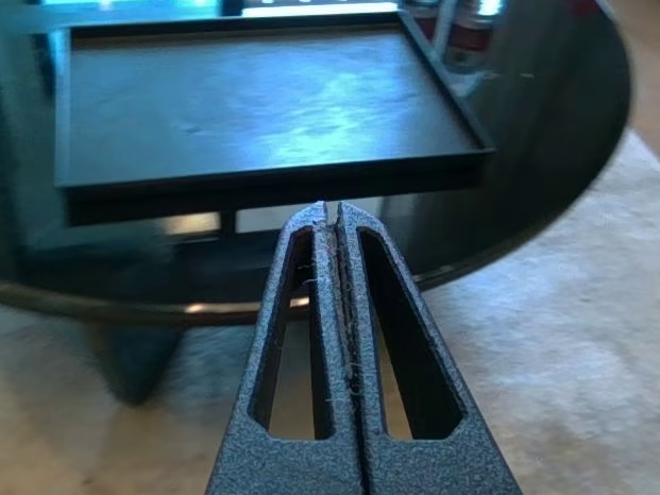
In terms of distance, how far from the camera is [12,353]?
926 mm

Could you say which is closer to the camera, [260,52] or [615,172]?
[260,52]

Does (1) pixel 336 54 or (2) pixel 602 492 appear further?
(2) pixel 602 492

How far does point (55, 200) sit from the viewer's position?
0.53m

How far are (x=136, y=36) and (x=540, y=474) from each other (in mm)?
709

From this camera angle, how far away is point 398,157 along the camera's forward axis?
1.911ft

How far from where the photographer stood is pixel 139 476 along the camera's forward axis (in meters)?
0.83

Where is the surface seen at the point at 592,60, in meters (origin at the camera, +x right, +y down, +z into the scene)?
(0.274, -0.197, 0.768)

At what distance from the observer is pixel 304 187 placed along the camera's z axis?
56.6cm

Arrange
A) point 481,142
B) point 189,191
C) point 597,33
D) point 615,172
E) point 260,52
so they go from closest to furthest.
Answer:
point 189,191 < point 481,142 < point 260,52 < point 597,33 < point 615,172

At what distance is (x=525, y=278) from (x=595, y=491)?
0.35 m

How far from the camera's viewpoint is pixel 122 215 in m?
0.52

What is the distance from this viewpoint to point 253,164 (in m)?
0.57

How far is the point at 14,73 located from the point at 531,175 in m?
0.48

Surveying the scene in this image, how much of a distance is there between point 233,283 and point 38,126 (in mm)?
246

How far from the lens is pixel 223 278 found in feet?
1.61

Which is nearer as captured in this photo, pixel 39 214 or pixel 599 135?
pixel 39 214

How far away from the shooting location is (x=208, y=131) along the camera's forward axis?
59.7 centimetres

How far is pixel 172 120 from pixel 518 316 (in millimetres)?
668

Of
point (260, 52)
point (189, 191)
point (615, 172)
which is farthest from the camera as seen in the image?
point (615, 172)

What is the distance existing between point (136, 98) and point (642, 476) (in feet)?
2.54

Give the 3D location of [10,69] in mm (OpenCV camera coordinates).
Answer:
(-304, -169, 644)

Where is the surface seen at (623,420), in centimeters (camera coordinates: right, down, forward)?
(39.3, 23.5, 97.4)
